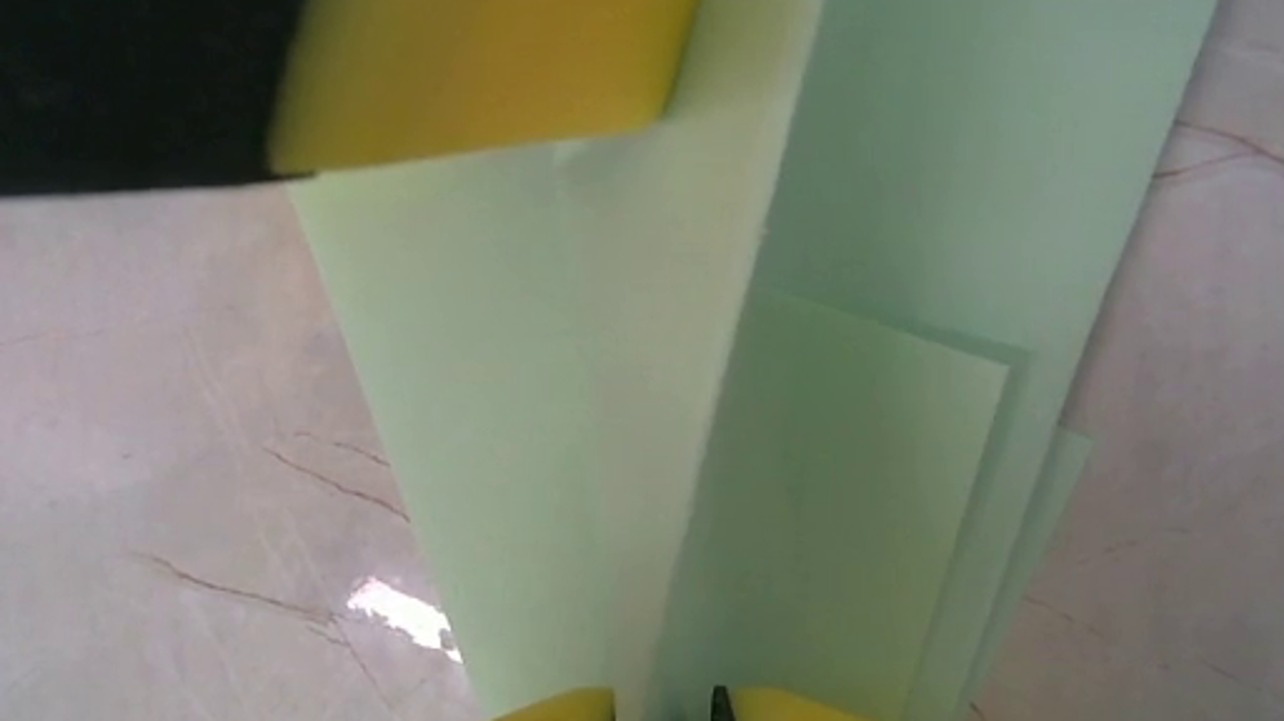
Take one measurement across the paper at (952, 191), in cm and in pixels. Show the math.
True span ~ 3.0 cm
Opposite edges: (793, 133), (1117, 252)
Span in the image = sqrt((1117 - 793)**2 + (252 - 133)**2) = 345 px
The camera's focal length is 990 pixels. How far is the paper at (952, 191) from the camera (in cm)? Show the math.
Depth = focal length * true span / span in the image = 990 * 3.0 / 345 = 8.6 cm
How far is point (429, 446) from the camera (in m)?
0.105
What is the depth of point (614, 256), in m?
0.097
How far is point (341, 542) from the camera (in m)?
0.109
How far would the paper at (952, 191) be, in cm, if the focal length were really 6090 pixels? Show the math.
Depth = focal length * true span / span in the image = 6090 * 3.0 / 345 = 53.0 cm
